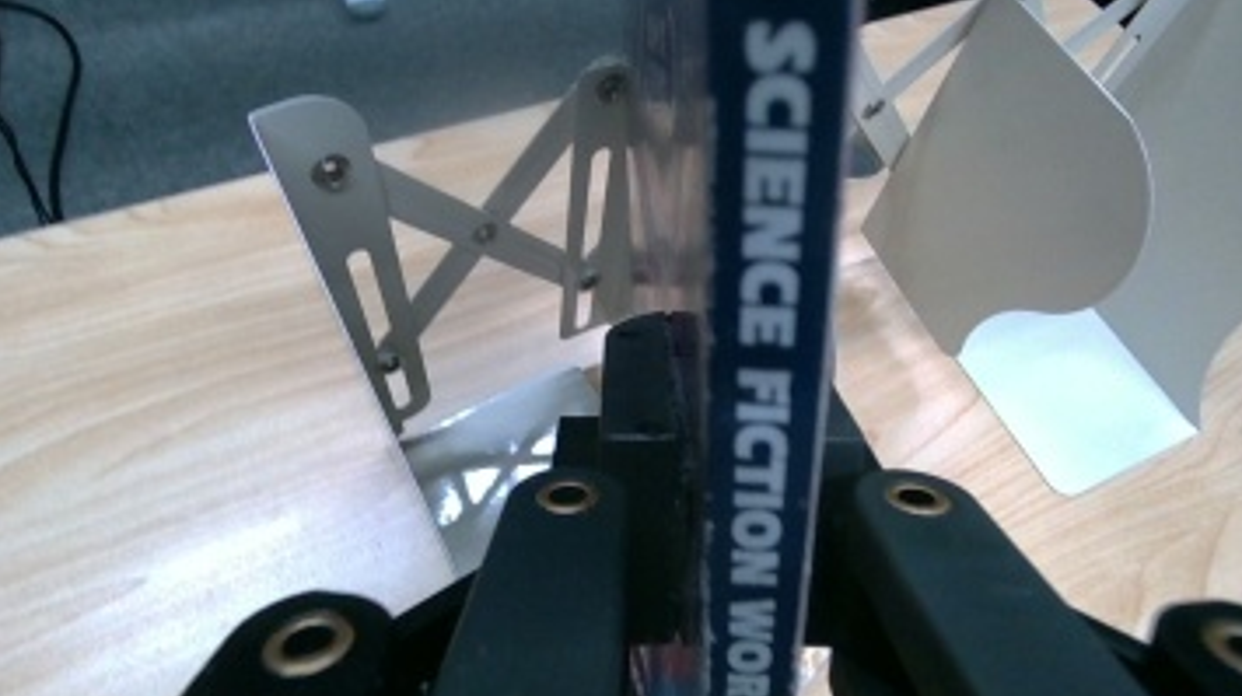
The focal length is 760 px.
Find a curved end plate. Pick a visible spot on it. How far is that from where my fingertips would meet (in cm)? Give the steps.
Where the fingertips would meet: pixel (688, 384), depth ≈ 11.4 cm
Curved end plate: pixel (1051, 197), depth ≈ 25.4 cm
Forward = object depth - fingertip depth = 25.4 - 11.4 = 14.0 cm
Right of the fingertips ≈ 13.5 cm
Down from the fingertips ≈ -5.3 cm
Straight-line distance = sqrt(forward^2 + right^2 + down^2) = sqrt(14.0^2 + 13.5^2 + (-5.3)^2) = 20.2 cm
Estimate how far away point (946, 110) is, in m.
0.286
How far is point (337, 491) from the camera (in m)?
0.292
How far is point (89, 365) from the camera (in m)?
0.309
